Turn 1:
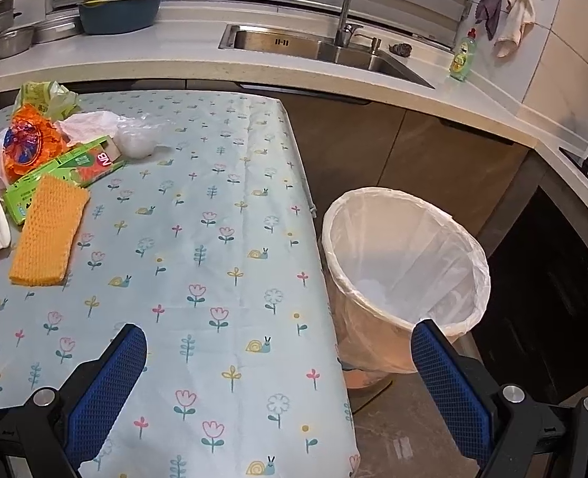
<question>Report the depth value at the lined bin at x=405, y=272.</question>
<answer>Depth: 55.2 centimetres.</answer>
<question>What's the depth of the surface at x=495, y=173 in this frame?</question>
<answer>Approximately 88.4 centimetres.</answer>
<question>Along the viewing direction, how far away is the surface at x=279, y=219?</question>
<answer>Depth: 36.0 centimetres.</answer>
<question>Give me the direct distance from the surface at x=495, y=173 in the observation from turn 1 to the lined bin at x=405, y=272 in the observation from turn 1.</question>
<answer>About 61.4 centimetres.</answer>
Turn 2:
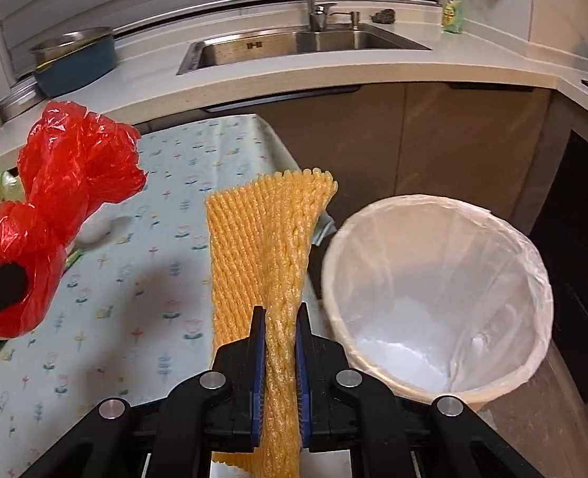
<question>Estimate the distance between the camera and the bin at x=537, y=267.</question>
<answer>Roughly 28.0 centimetres from the viewpoint.</answer>
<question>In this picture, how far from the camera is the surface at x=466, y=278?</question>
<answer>The camera is 39.6 centimetres from the surface at x=466, y=278.</answer>
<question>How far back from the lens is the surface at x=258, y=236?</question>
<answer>14.0 centimetres or so.</answer>
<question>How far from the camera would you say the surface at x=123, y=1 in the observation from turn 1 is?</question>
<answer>Approximately 63.8 centimetres.</answer>
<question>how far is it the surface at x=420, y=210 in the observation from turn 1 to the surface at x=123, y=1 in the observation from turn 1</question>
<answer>About 92.0 centimetres apart.</answer>
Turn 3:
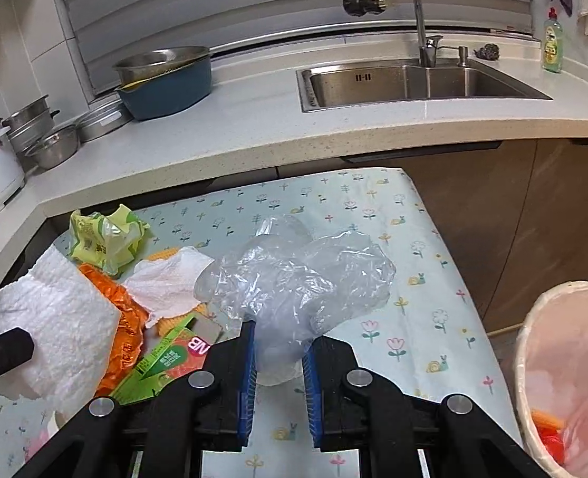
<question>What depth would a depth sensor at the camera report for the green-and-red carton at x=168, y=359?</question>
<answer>Roughly 26.3 centimetres from the viewpoint.</answer>
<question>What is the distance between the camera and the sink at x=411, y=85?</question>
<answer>The depth is 85.3 centimetres.</answer>
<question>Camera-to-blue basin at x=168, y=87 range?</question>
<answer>It's 70.0 centimetres away.</answer>
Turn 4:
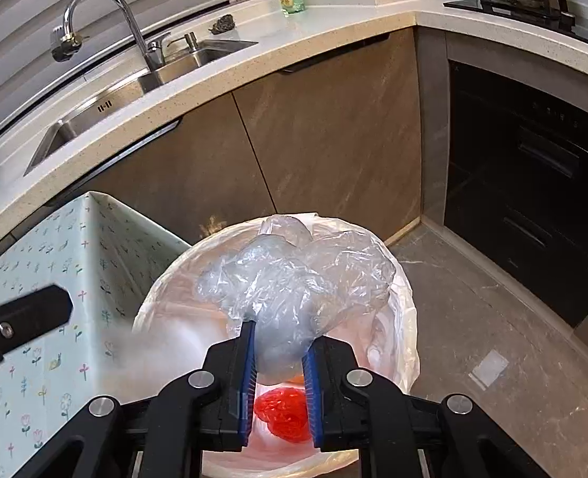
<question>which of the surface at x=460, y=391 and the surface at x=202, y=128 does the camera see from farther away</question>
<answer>I'd go with the surface at x=460, y=391.</answer>
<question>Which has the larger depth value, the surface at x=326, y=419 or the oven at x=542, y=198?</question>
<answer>Probably the oven at x=542, y=198.</answer>
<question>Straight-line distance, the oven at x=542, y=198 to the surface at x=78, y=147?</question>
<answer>That's roughly 99.4 centimetres.</answer>
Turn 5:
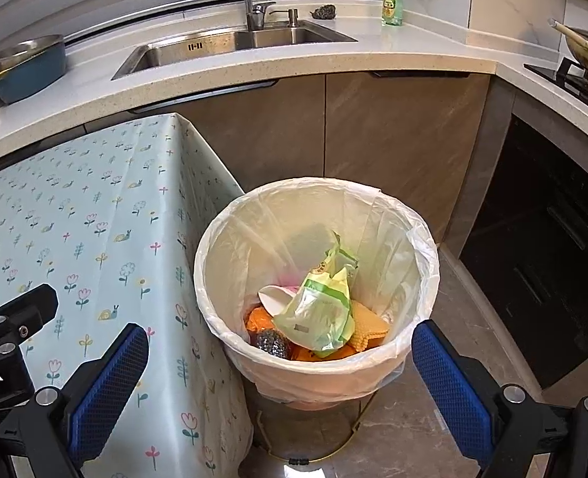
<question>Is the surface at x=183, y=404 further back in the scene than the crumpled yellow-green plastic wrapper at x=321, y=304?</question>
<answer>no</answer>
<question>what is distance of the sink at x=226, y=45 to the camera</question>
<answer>It's about 90.9 centimetres away.</answer>
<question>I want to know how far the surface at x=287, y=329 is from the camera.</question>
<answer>I'd say 33.3 centimetres.</answer>
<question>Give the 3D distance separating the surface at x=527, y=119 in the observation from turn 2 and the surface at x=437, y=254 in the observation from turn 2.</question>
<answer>62.3 centimetres or so.</answer>
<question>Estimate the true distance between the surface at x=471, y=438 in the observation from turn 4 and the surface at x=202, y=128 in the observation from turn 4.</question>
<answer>It's about 59.7 centimetres.</answer>
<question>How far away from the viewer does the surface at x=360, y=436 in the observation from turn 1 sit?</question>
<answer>86.0 centimetres from the camera.</answer>
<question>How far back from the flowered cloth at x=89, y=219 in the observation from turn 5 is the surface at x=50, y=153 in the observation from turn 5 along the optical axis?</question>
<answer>That's about 15.4 centimetres.</answer>
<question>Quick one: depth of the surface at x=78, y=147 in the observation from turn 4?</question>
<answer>Maybe 45.7 centimetres.</answer>
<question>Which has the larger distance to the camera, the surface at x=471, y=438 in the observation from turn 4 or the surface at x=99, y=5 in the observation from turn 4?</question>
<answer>The surface at x=99, y=5 in the observation from turn 4, I'd say.</answer>
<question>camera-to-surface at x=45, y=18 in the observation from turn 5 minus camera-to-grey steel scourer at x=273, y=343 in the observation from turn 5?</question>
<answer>30.5 centimetres more distance.</answer>
